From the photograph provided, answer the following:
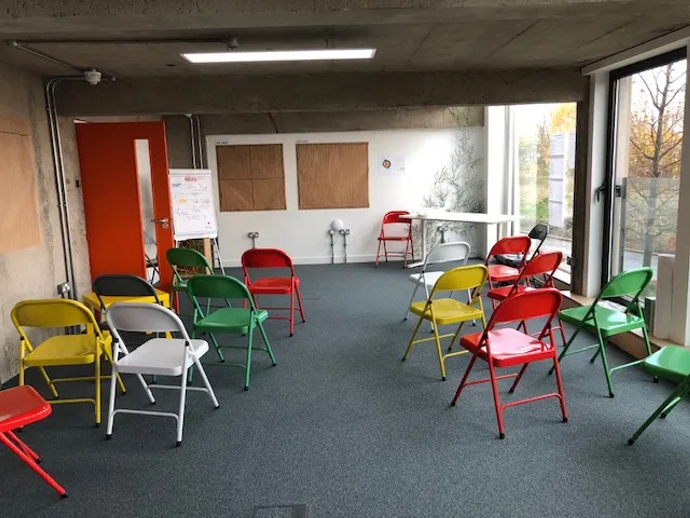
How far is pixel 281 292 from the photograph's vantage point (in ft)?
15.5

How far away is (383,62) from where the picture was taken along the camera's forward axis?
15.2 feet

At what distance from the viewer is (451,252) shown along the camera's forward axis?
4988 millimetres

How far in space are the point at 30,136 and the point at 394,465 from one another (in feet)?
13.1

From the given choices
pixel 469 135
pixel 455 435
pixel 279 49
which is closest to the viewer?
pixel 455 435

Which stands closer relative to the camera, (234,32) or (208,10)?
(208,10)

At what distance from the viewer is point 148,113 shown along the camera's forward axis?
5074 mm

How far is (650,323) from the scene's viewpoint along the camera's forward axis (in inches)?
167

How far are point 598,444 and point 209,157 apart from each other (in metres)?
7.02

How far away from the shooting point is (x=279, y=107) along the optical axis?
5.05 meters

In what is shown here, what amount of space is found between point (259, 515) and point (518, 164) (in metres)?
6.54

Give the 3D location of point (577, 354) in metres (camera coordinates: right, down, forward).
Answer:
(1.86, 0.76, 4.22)

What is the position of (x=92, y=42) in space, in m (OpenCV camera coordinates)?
(-1.74, -1.49, 3.65)

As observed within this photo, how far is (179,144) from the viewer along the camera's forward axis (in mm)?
8219

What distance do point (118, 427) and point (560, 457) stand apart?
8.29 ft

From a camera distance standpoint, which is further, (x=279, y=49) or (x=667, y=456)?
(x=279, y=49)

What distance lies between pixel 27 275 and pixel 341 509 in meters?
3.39

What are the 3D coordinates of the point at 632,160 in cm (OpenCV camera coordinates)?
(263, -90, 484)

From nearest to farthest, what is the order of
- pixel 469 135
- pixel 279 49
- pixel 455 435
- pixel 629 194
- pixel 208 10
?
1. pixel 208 10
2. pixel 455 435
3. pixel 279 49
4. pixel 629 194
5. pixel 469 135

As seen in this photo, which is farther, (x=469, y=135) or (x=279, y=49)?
(x=469, y=135)

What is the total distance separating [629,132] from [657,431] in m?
2.98

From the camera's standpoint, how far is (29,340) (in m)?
4.21

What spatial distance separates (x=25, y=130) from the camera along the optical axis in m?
4.38
